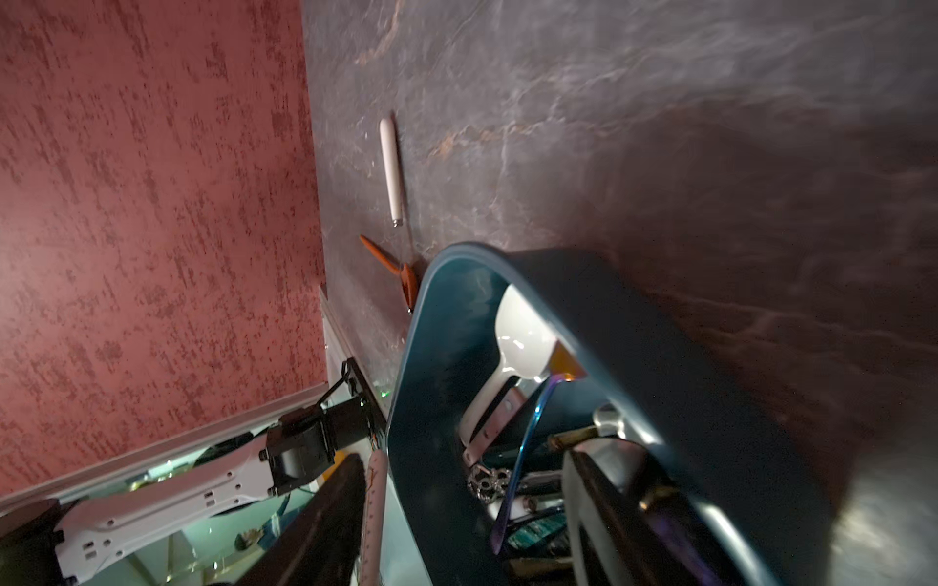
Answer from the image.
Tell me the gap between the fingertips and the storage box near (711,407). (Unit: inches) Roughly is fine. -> My estimate: 3 in.
